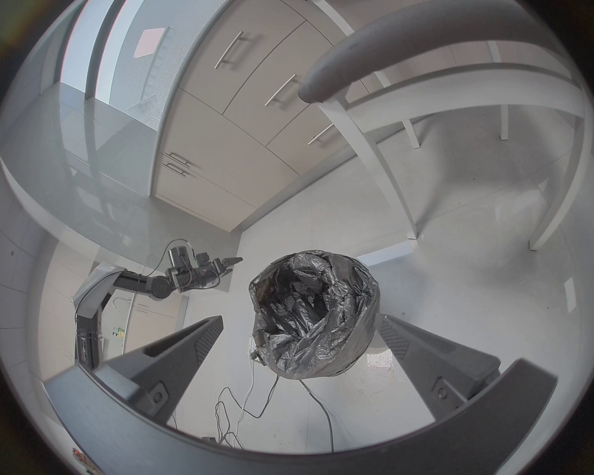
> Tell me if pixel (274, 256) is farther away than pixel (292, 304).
Yep.
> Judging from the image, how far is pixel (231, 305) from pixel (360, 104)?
45.0 in.
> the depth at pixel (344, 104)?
6.1 in.
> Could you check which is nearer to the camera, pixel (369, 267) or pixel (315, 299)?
Pixel (315, 299).
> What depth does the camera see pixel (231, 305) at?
38.3 in.
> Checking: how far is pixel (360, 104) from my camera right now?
5.6 in.
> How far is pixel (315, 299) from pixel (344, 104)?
14.9 in.
